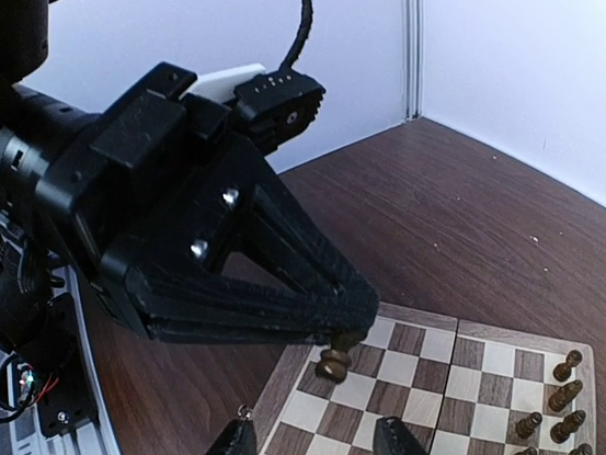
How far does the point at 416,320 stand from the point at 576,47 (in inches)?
19.38

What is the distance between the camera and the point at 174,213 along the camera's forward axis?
0.105 metres

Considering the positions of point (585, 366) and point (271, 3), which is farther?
point (271, 3)

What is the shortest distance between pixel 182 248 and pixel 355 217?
409mm

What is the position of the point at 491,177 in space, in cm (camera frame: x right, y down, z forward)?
(30.3, -8.3, 54.4)

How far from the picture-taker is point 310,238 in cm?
12.5

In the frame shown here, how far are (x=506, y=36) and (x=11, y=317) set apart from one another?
0.781 meters

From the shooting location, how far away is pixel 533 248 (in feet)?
1.349

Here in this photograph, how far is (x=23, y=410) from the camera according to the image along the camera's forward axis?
28.6 centimetres

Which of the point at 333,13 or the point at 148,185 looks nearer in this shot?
the point at 148,185

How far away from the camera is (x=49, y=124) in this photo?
11.0 centimetres

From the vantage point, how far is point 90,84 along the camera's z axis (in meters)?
0.420

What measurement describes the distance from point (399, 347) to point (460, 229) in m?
0.215

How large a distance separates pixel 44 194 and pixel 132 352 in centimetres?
33.8

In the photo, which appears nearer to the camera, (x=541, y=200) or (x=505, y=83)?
(x=541, y=200)

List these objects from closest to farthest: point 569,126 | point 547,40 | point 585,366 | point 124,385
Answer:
point 585,366, point 124,385, point 547,40, point 569,126

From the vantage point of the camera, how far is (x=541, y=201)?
484 mm

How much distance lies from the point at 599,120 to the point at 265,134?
56.3 centimetres

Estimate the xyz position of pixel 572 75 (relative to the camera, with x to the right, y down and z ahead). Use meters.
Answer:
(0.425, -0.245, 0.447)

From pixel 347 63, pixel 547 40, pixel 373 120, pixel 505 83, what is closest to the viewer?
pixel 547 40

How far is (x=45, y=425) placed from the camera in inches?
10.81

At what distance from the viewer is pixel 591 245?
400 mm

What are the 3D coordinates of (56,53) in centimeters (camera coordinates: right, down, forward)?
(-31.8, -22.6, 37.1)
